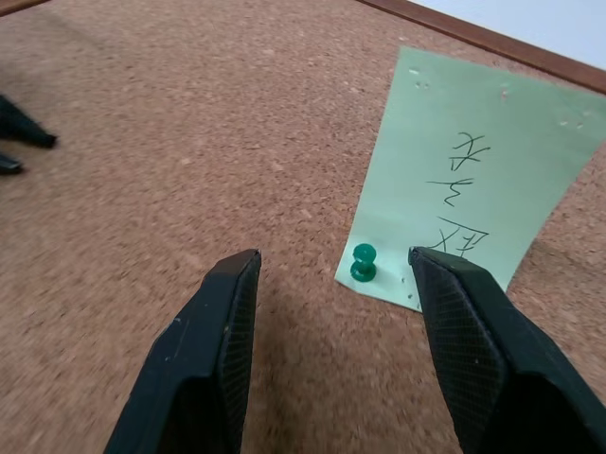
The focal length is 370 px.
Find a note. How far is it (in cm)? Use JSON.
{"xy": [473, 181], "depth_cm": 10.3}
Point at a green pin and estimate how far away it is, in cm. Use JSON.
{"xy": [362, 264], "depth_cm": 11.0}
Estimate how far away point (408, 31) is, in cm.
20.9
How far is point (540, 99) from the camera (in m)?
0.086
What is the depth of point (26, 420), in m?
0.092
